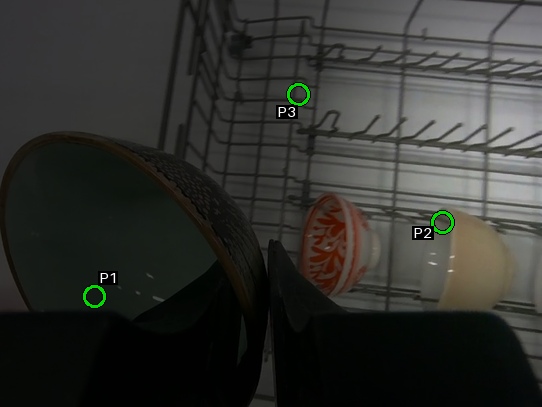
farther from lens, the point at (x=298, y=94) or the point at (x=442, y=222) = The point at (x=298, y=94)
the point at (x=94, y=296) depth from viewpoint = 7 inches
